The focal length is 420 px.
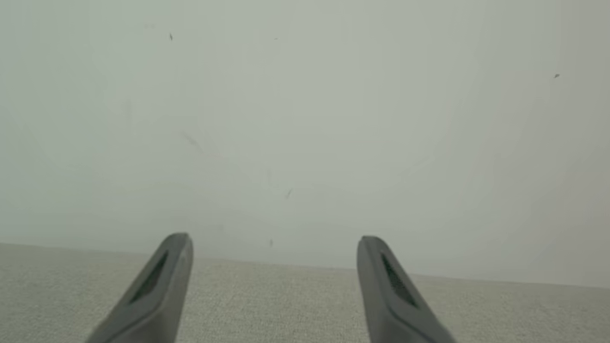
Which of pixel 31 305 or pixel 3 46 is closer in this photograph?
pixel 31 305

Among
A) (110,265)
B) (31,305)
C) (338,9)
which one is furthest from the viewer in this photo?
(338,9)

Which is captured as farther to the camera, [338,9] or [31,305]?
[338,9]

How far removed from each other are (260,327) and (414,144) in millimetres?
437

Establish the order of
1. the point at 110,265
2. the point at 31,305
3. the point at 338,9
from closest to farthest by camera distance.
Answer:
the point at 31,305
the point at 110,265
the point at 338,9

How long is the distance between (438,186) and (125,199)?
0.54m

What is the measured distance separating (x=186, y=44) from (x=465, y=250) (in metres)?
0.56

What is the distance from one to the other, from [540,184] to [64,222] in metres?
0.82

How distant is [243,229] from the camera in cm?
73.6

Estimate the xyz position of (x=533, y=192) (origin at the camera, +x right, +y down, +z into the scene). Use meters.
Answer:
(0.355, 0.033, 0.680)

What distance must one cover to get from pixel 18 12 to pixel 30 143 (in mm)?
214

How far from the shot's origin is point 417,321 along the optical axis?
0.08m

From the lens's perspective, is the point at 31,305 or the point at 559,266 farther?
the point at 559,266

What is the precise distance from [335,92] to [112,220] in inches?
18.02

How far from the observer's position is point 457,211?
0.70m

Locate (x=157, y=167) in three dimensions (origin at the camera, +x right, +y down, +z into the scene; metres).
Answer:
(-0.255, -0.008, 0.724)

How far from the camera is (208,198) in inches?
28.65

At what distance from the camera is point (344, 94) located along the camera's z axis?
2.220 feet

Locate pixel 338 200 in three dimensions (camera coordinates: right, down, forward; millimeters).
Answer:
(55, 49, 710)

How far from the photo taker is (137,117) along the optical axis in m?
0.71

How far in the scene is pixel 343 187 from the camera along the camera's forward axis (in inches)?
27.77

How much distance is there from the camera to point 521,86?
65.3cm

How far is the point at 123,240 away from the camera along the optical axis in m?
0.76
